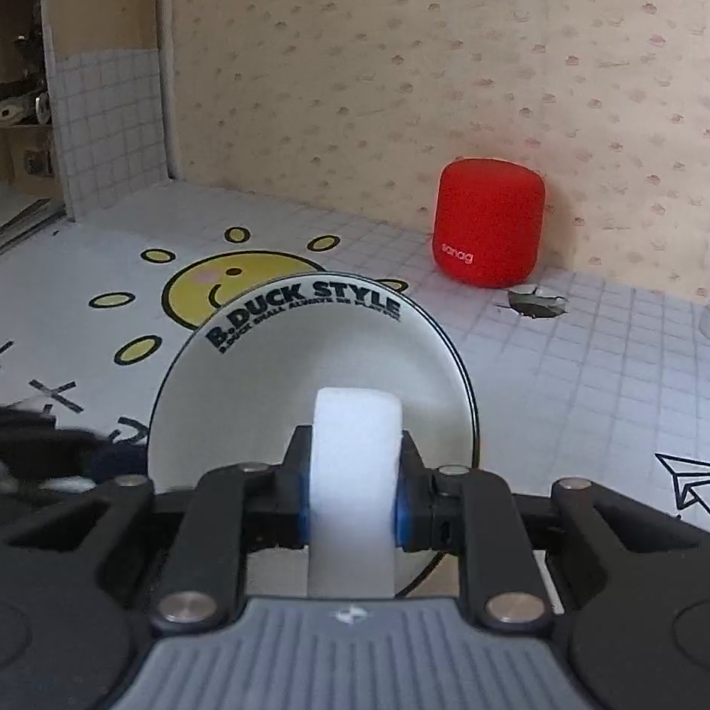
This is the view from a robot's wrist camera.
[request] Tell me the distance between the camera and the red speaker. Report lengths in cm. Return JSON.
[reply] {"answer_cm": 36.6}
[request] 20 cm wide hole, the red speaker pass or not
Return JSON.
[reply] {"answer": true}
